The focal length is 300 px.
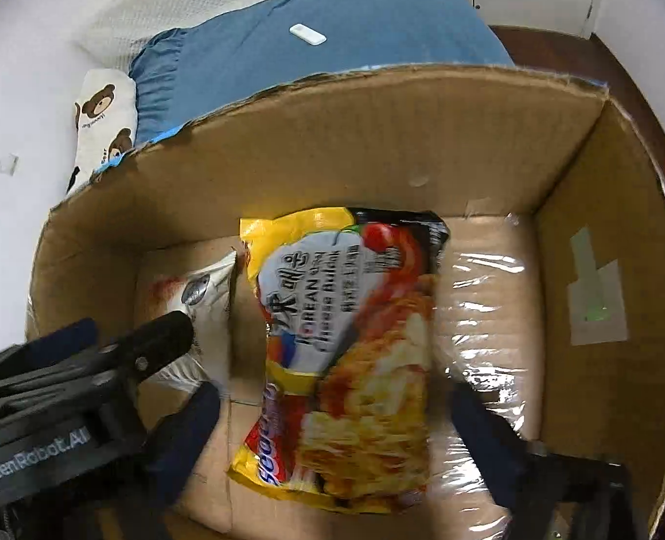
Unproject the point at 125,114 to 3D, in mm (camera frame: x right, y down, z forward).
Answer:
(-718, -572, 773)

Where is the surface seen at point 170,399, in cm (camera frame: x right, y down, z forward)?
(-11.4, 8.8, 17.6)

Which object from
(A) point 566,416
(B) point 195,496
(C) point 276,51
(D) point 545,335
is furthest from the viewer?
(C) point 276,51

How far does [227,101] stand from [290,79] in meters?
0.182

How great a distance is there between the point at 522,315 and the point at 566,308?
0.027 meters

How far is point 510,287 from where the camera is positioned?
0.129 m

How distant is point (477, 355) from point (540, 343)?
0.035 metres

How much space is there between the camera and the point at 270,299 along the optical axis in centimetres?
13.7

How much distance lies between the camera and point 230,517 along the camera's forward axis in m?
0.143

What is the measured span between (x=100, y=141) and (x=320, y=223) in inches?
42.86

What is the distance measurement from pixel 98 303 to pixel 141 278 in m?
0.044

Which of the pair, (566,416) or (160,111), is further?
(160,111)

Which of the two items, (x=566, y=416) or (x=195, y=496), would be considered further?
(x=195, y=496)

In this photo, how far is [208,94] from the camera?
0.718 meters

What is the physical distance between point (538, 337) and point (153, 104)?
3.799 ft

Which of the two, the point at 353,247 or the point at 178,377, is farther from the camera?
the point at 178,377

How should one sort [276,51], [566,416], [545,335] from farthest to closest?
[276,51] → [545,335] → [566,416]

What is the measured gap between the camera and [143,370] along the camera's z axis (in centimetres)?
9.1

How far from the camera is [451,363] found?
0.435 feet

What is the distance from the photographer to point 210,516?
147 mm

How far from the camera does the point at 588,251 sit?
8.3 centimetres

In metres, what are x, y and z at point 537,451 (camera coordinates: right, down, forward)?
(0.057, 0.048, 0.057)

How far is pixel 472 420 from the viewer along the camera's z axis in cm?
8.0
